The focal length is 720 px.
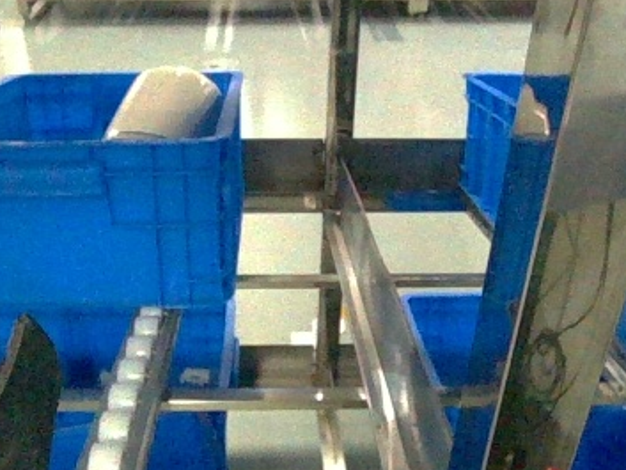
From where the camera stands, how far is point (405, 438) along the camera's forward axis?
0.54 meters

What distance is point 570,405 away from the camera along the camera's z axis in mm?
279

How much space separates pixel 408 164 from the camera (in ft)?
3.51

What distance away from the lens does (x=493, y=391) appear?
280 mm

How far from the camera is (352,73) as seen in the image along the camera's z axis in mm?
981

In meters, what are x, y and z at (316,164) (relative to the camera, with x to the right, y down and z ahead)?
(0.005, -0.107, 1.058)

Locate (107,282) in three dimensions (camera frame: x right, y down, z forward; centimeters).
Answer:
(-18.9, 4.3, 65.6)

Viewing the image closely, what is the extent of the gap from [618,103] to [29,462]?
18.5cm

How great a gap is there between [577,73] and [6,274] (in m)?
0.57

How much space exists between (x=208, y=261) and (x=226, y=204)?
0.06m

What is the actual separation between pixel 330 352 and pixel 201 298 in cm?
60.2

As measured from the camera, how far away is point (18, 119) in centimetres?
96.1

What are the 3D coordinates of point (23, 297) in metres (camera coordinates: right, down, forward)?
(-0.266, 0.057, 0.656)

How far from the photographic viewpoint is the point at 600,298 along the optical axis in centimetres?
25.0

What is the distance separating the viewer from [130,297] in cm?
66.4

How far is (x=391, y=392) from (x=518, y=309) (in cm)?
35.5

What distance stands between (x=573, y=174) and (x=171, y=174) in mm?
445

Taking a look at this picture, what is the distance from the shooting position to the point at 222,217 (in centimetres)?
64.8
